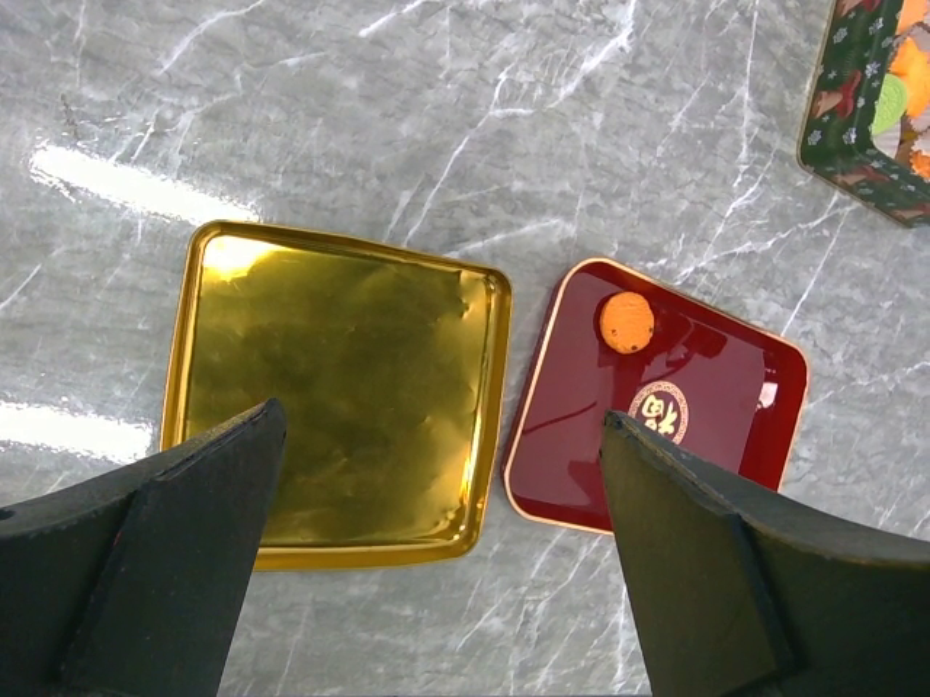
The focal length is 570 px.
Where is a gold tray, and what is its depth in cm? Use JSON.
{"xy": [334, 362], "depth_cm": 31.1}
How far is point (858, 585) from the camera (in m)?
0.051
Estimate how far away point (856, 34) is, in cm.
41.7
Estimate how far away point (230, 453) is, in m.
0.116
